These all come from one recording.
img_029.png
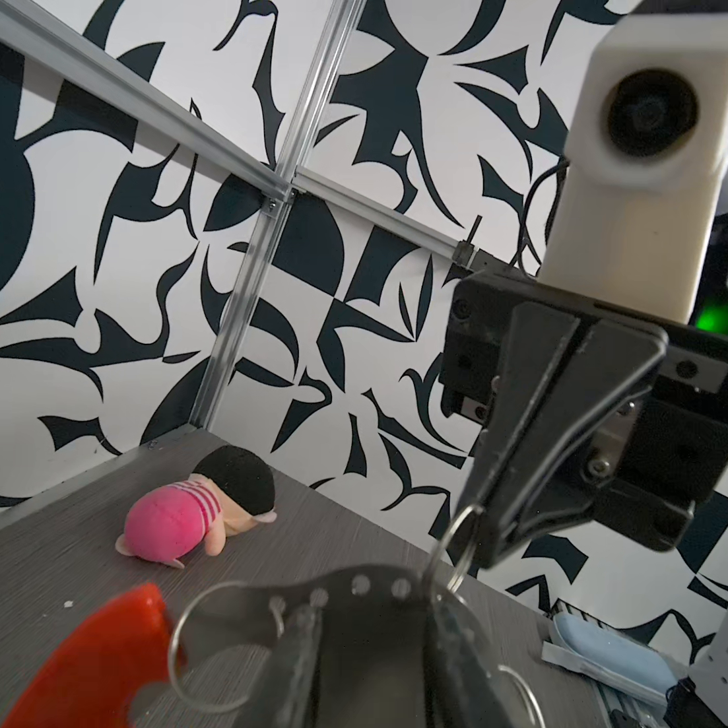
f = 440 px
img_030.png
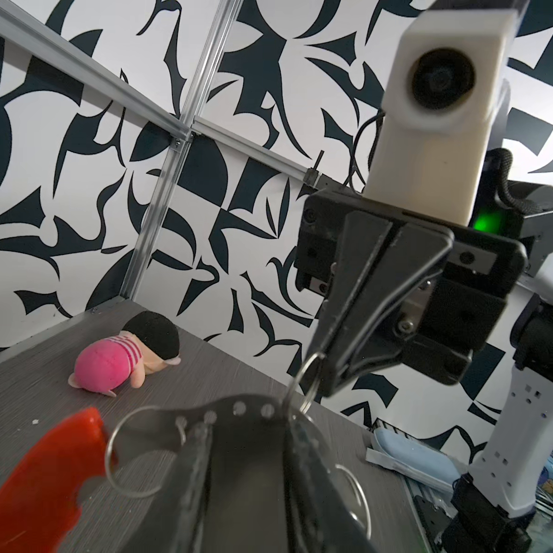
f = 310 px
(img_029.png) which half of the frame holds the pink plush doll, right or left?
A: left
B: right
A
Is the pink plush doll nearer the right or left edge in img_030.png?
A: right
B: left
B
